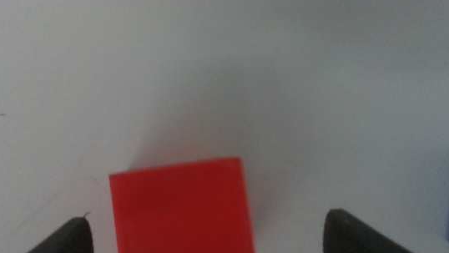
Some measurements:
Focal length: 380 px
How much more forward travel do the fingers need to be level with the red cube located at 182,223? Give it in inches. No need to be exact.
1 in
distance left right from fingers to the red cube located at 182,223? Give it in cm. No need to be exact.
left by 1 cm
